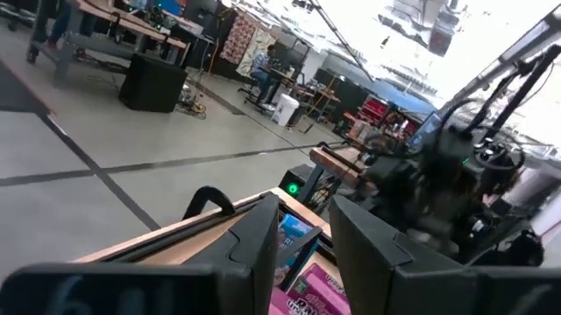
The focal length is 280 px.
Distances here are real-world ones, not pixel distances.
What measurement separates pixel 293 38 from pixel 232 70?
1274mm

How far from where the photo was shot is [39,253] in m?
1.315

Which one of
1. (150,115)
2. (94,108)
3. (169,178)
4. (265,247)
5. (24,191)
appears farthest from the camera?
(150,115)

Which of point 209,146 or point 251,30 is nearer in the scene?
point 209,146

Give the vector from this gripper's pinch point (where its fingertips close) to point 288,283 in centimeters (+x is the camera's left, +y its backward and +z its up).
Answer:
(0.0, -33.6, -17.6)

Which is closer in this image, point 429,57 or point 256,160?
point 256,160

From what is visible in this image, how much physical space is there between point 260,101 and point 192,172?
3343mm

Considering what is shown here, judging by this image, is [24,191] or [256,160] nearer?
[24,191]

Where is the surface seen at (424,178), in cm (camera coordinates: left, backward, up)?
(-19.8, -39.3, -2.6)

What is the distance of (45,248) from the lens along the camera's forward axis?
134.9 centimetres

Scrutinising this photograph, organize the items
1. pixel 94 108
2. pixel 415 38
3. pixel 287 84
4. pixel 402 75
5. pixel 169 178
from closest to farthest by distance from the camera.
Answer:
pixel 169 178 < pixel 94 108 < pixel 415 38 < pixel 402 75 < pixel 287 84

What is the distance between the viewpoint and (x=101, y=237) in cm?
155.6

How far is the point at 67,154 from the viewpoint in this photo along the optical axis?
80.91 inches

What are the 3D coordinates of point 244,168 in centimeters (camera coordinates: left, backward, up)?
(44.2, -336.2, -9.8)

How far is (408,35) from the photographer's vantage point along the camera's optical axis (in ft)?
14.273

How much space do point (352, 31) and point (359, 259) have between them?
5.445 meters

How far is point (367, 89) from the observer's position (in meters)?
5.143

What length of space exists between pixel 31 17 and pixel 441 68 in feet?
19.781

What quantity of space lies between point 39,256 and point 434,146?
1.678 metres

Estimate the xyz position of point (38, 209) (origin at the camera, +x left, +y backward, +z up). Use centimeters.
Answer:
(132.3, -152.1, -26.8)

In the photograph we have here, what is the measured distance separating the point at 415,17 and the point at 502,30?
1.246 metres

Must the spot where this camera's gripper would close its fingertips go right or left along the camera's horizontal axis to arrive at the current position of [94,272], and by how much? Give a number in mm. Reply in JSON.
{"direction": "left", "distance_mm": 33}

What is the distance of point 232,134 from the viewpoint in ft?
14.133

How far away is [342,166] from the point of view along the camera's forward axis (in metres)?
1.776

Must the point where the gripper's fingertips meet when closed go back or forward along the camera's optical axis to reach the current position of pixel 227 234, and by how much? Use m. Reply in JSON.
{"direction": "back", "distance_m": 0.037}

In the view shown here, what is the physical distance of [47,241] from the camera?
4.539 ft

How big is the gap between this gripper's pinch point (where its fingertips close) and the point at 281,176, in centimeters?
360.1
